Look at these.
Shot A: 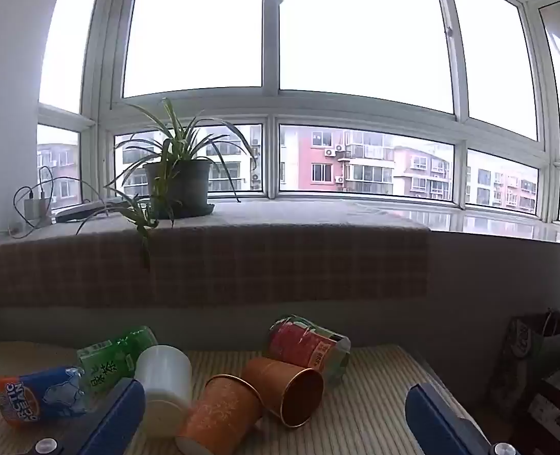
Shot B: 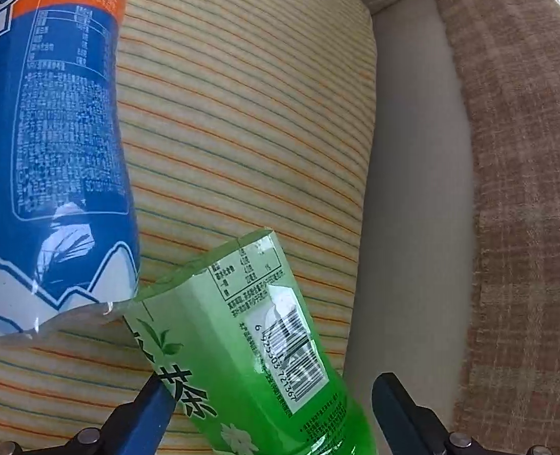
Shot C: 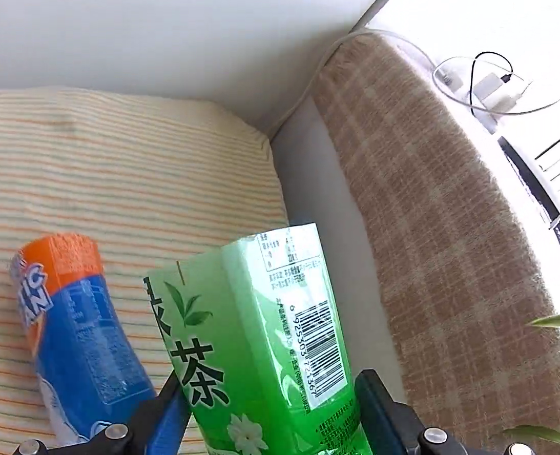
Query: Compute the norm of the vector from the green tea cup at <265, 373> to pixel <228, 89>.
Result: 45.1 cm.
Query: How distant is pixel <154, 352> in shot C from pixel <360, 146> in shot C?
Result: 28.8 cm.
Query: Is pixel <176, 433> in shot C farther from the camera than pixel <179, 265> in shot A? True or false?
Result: False.
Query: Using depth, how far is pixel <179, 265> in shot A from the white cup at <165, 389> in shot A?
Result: 24.8 cm.
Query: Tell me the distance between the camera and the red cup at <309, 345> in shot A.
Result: 36.8 cm.
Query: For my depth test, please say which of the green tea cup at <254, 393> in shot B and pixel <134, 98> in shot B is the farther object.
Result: Pixel <134, 98> in shot B.
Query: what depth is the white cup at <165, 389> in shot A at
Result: 27.4 cm.
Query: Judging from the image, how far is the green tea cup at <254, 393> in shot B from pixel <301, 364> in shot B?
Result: 1.8 cm.
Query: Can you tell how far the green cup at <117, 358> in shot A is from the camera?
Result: 35.7 cm.
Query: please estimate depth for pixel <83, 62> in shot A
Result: 101.3 cm.
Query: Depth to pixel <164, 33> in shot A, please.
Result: 113.1 cm.
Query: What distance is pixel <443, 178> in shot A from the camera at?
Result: 138.0 cm.
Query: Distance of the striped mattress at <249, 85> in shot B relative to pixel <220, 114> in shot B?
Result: 2.8 cm.
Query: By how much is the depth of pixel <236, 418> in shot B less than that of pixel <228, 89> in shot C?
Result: 36.1 cm.
